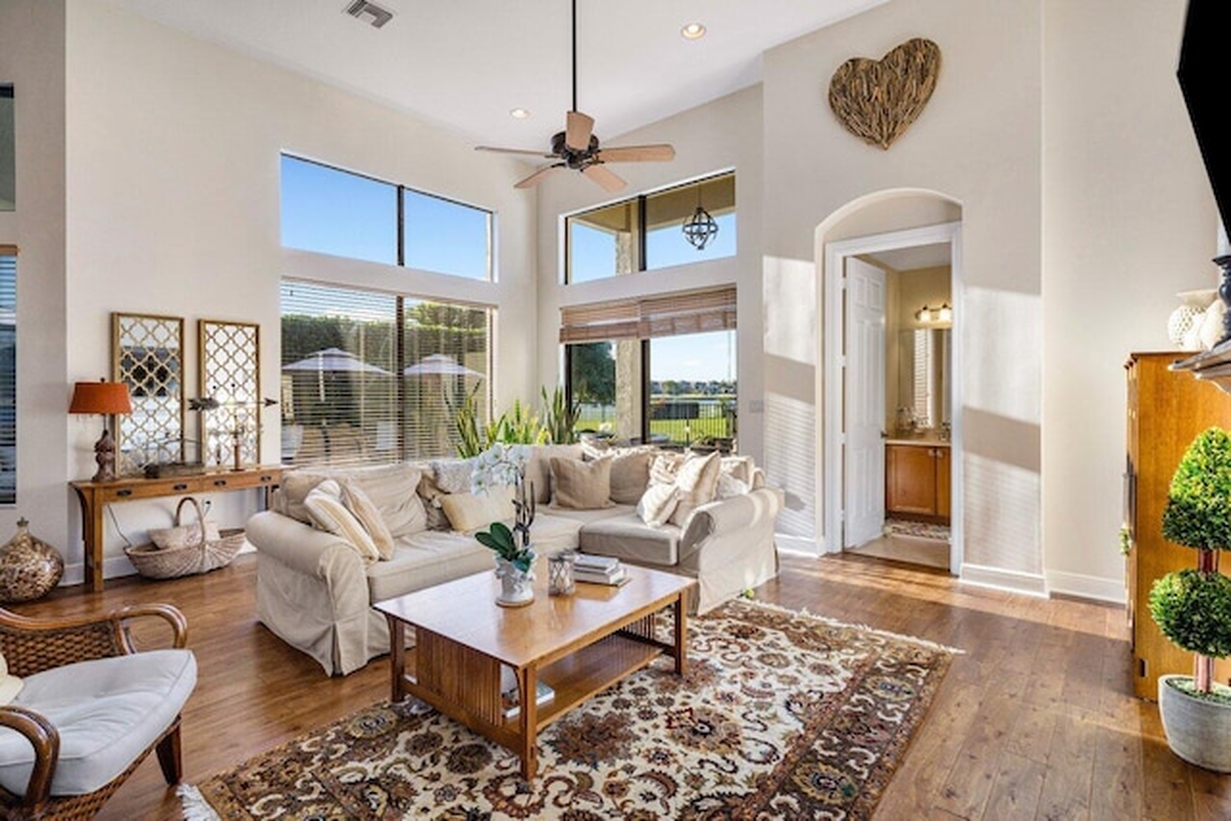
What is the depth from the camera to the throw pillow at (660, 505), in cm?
400.4
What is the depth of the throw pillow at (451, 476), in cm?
408.2
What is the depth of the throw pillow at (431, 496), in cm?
401.8
